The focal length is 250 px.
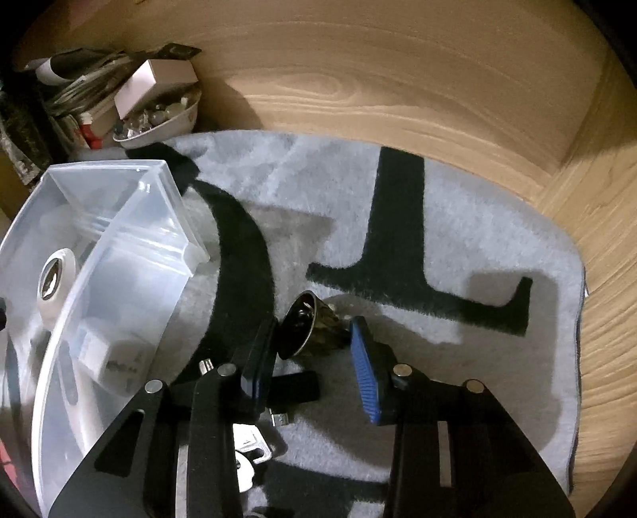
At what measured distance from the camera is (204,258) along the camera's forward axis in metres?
0.145

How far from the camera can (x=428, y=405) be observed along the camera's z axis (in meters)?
0.058

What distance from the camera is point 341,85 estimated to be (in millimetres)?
194

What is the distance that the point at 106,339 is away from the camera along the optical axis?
0.079 m

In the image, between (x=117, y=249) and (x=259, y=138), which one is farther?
(x=259, y=138)

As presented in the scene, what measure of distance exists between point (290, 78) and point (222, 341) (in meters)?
0.244

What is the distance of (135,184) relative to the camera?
95 millimetres

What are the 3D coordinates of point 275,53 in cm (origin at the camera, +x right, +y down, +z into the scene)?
(-3.6, -20.8, 17.6)

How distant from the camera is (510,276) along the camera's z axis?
14.3 cm

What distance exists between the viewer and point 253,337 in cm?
12.4

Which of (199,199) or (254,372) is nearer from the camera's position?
(254,372)

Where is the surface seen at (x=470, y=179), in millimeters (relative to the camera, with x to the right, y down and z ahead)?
(141, -75, 176)

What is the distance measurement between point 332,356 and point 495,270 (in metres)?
0.136

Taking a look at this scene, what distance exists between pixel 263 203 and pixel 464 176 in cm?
17.4

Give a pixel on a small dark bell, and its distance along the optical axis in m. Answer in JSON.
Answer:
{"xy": [311, 333], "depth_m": 0.109}

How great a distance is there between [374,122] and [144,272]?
0.247m

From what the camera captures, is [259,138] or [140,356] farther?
[259,138]

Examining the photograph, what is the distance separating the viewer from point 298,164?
191mm
